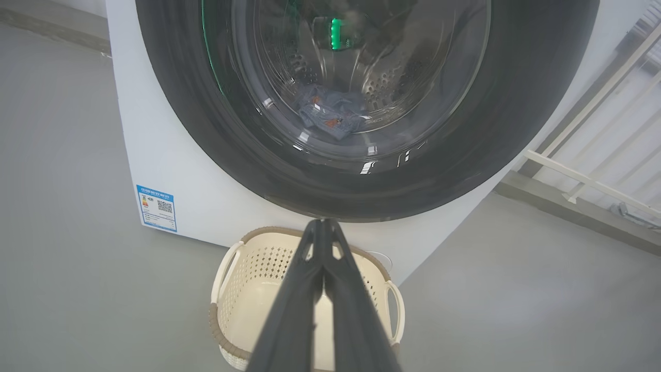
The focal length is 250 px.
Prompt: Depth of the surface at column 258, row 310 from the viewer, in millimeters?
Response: 503 millimeters

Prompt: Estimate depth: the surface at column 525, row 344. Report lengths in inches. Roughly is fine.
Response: 26 inches

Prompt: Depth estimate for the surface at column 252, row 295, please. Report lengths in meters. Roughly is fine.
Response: 0.52 meters

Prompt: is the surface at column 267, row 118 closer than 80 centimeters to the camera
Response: Yes

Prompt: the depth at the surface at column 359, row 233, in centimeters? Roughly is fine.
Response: 50 centimeters

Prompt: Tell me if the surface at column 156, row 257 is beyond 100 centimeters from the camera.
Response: No

